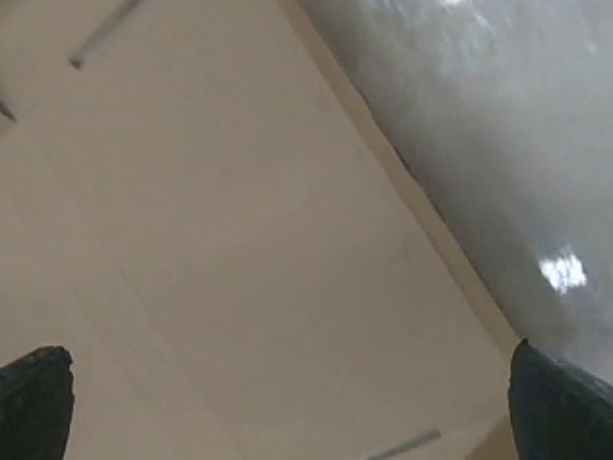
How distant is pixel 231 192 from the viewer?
0.972 feet

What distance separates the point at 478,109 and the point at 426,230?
45 mm

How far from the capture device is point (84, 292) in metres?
0.336

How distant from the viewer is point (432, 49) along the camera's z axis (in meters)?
0.255

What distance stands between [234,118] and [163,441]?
0.499 feet

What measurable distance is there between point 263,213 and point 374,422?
9.3 cm

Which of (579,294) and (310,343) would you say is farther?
(310,343)

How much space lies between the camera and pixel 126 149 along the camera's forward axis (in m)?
0.309

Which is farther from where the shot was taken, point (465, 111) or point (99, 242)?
point (99, 242)

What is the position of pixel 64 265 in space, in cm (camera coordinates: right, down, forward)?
(-10.8, 1.6, 33.6)

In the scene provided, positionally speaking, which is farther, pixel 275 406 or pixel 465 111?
pixel 275 406

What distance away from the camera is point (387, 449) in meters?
0.298

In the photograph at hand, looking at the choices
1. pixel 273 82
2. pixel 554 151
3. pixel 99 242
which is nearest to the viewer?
pixel 554 151

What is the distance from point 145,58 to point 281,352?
12.7 cm

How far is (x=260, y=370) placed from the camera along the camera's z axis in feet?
1.020

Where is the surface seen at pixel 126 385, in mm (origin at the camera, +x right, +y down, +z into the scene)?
(-81, 70, 340)

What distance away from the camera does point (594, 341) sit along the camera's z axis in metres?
0.258

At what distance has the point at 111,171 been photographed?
0.315m

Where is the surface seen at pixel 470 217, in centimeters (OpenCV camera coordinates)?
(5.6, -0.4, 26.4)

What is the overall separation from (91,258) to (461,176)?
16.4 cm

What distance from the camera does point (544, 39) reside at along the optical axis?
0.793 feet

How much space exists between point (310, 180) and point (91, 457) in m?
0.182

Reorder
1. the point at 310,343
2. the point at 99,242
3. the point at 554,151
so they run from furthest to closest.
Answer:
the point at 99,242, the point at 310,343, the point at 554,151
